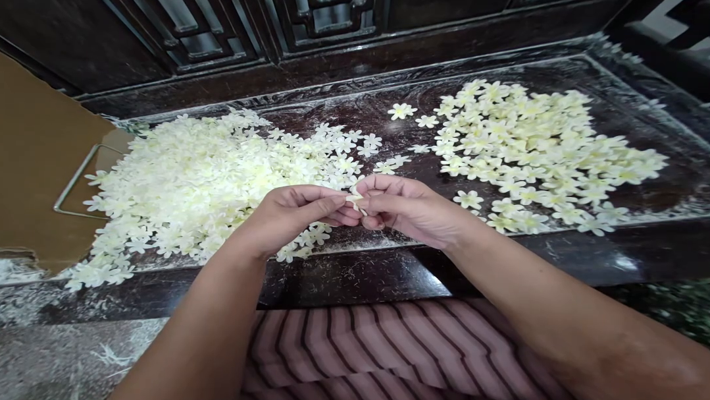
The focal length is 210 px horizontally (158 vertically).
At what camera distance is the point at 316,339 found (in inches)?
7.60

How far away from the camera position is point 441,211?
6.92 inches

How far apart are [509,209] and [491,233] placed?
0.414 feet

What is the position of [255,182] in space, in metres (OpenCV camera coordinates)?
(-0.134, -0.032, 0.260)

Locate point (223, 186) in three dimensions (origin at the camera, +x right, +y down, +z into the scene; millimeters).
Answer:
(-174, -24, 250)

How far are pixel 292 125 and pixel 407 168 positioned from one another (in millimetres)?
228

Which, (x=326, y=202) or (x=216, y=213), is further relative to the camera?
(x=216, y=213)

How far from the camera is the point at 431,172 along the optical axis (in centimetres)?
31.6

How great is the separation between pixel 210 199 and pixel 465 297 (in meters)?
0.334

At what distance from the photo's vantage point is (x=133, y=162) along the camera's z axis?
274 millimetres

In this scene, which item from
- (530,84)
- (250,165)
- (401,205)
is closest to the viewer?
(401,205)

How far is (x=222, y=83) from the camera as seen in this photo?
34.9cm

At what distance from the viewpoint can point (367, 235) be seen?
0.914 ft

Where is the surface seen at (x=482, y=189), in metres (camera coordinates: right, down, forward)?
(0.165, -0.020, 0.302)

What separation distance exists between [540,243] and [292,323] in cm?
29.4

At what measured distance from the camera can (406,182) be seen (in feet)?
0.660

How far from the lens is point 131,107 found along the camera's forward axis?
0.353m

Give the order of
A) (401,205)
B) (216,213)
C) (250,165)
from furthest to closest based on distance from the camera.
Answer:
(250,165), (216,213), (401,205)

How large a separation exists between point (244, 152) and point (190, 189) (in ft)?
0.342

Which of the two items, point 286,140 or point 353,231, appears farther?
point 286,140

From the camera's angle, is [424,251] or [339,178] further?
[339,178]

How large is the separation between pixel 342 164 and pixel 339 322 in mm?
253

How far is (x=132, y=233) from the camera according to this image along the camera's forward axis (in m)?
0.260
